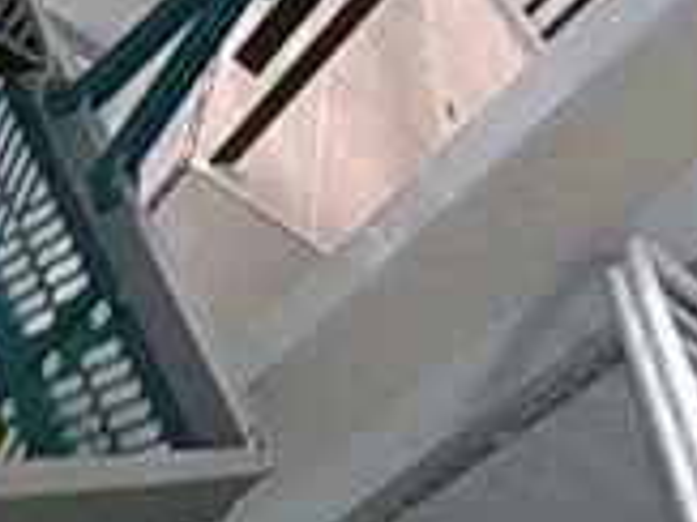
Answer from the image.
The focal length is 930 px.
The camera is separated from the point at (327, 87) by one hundred sixty-four centimetres.
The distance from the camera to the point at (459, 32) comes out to two hundred sixty-seven centimetres.
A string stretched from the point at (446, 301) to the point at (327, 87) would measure one hundred thirty-four centimetres.
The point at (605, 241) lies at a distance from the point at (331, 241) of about ninety-nine centimetres.
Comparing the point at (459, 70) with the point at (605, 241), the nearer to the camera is the point at (605, 241).
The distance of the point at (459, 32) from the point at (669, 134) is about two hundred forty-seven centimetres.
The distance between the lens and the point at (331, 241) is one hundred thirty centimetres.
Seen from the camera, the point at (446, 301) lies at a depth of thirty-three centimetres.
